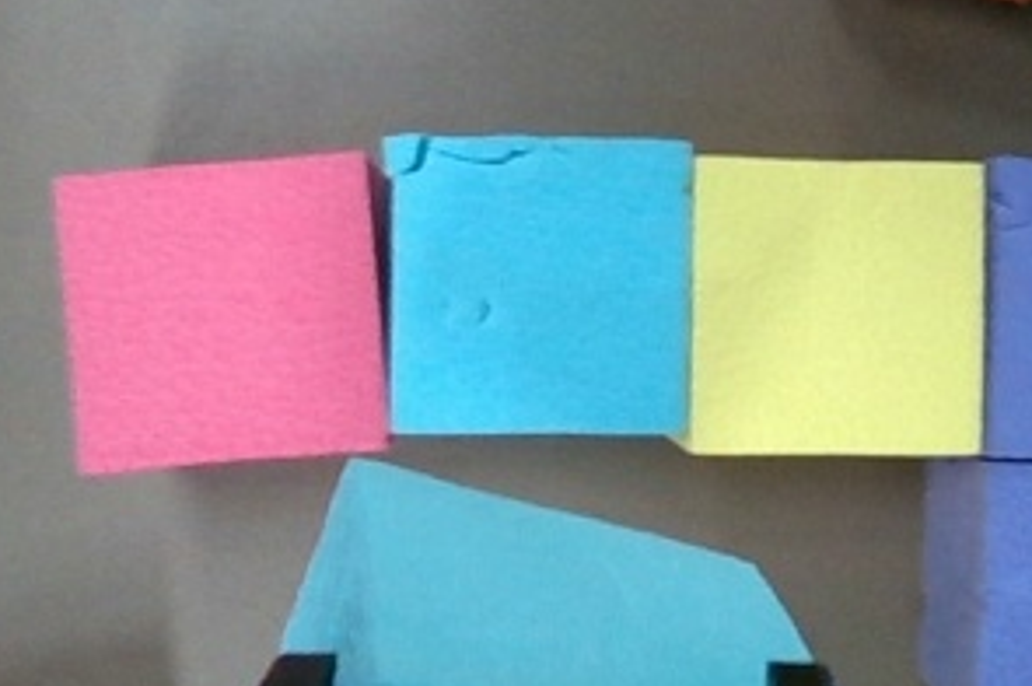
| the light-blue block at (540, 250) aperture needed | 5.8 cm |
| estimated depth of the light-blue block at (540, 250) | 26.6 cm |
